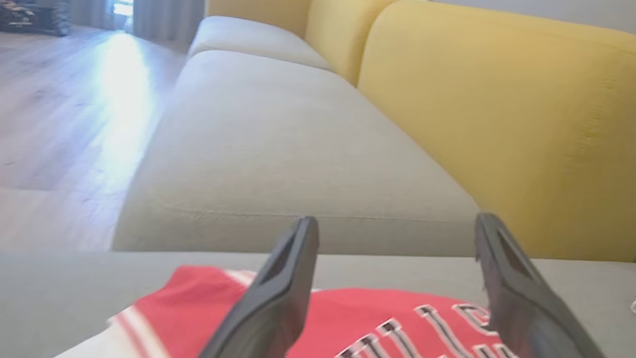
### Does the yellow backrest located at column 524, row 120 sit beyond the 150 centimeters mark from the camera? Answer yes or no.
no

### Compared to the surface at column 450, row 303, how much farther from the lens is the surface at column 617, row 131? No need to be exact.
26 centimeters

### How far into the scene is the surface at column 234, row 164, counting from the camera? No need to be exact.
61 centimeters

